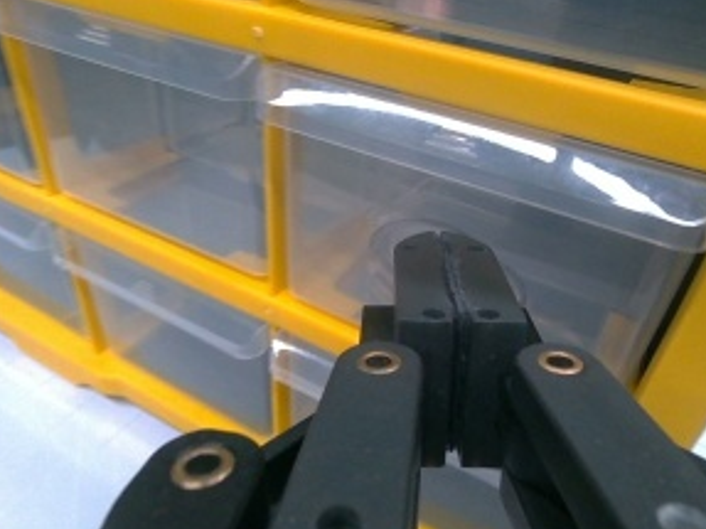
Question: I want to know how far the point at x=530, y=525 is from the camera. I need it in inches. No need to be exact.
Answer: 3 inches

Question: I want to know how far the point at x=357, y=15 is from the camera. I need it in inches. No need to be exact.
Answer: 5 inches

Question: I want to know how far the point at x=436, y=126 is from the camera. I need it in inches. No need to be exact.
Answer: 5 inches

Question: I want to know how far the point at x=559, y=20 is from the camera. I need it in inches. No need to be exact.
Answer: 4 inches

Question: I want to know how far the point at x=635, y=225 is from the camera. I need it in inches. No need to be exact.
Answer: 4 inches

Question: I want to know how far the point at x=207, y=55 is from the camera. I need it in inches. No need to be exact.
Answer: 6 inches

